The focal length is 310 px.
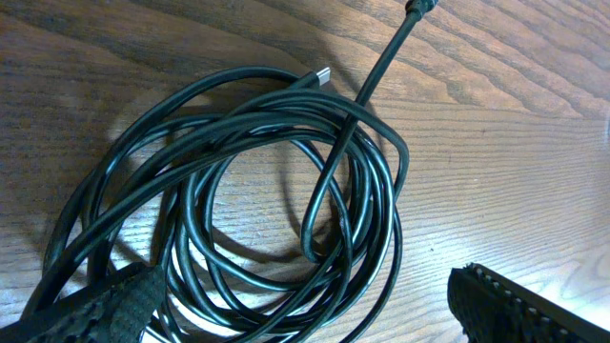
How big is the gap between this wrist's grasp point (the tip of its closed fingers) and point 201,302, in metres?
0.052

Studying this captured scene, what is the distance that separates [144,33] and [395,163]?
0.451 feet

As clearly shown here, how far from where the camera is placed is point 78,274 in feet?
0.357

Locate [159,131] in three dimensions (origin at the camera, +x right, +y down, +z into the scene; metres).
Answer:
(-0.052, -0.014, 0.110)

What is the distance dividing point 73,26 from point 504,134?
0.264m

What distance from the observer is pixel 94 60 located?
0.327 ft

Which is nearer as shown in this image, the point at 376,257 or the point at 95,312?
the point at 95,312

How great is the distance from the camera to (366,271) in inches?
6.12

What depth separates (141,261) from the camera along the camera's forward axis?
120mm

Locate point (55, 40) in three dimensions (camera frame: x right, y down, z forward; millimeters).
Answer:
(-77, -40, 94)

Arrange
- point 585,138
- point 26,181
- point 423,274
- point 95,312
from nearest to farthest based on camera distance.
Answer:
point 95,312, point 26,181, point 423,274, point 585,138

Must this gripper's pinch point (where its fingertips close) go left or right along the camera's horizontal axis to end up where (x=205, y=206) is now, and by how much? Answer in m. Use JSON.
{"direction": "left", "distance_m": 0.039}

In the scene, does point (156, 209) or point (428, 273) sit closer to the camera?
point (156, 209)

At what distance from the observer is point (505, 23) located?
20.6 centimetres

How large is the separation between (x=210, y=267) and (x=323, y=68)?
100 millimetres

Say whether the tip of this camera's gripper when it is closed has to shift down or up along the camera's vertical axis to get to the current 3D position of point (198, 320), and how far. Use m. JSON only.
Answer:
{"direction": "down", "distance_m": 0.033}

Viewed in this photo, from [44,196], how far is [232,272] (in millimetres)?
70

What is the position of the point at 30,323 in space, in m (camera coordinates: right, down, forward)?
(-0.054, 0.030, 0.060)

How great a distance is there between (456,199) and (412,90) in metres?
0.092

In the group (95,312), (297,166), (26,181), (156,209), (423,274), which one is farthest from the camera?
(423,274)

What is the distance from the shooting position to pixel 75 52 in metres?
0.097

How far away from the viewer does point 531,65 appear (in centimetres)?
23.3

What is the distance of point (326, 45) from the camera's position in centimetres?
14.1

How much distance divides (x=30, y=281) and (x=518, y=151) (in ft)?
1.009

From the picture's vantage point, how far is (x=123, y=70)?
0.342 ft

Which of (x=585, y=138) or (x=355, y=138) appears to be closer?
(x=355, y=138)

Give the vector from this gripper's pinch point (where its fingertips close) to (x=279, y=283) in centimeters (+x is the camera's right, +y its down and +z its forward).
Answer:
(-1.2, 2.0, 5.3)
